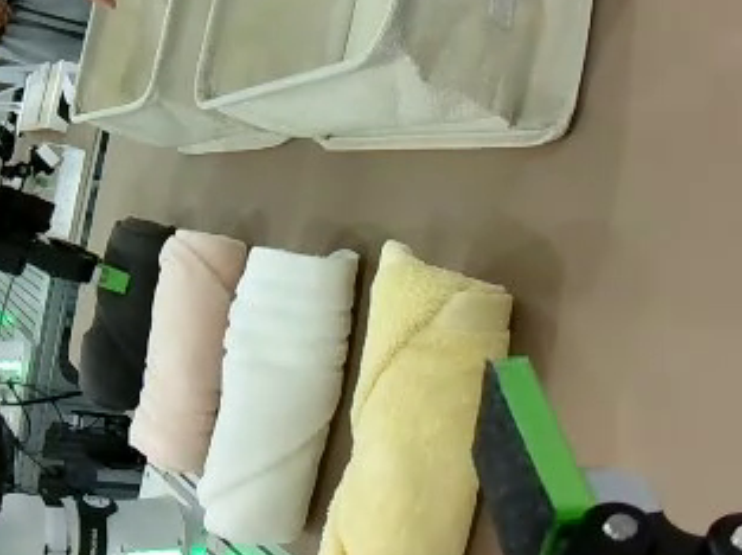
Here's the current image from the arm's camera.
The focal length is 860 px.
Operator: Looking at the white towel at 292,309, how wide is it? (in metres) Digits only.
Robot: 0.079
